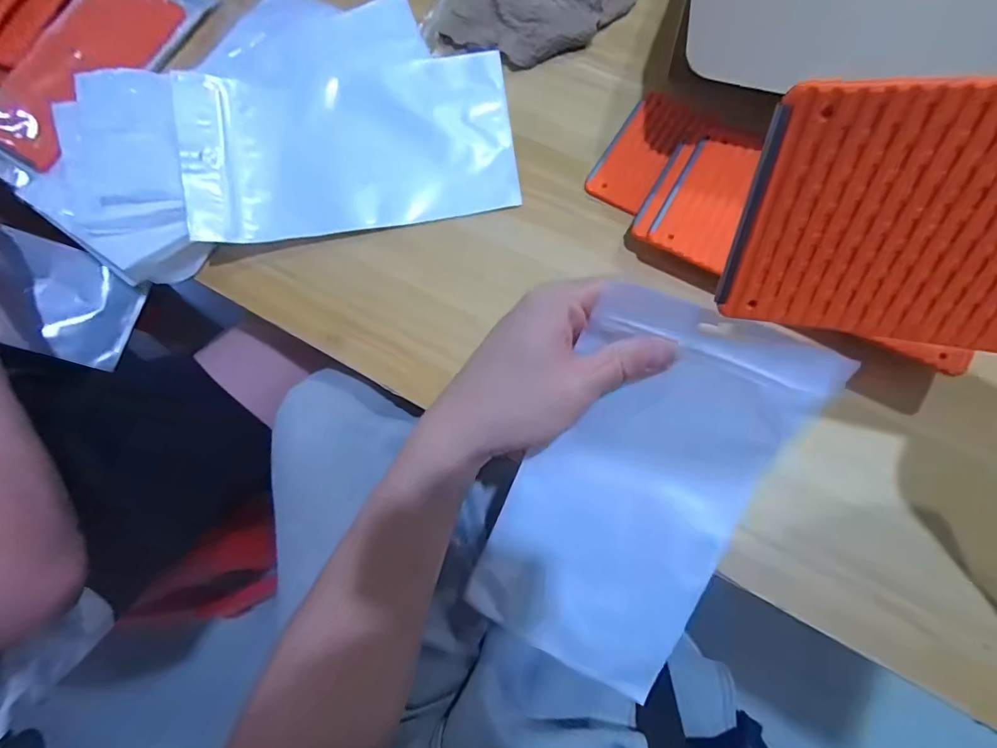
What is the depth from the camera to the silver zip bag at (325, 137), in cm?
36.7
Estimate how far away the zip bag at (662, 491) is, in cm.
28.6
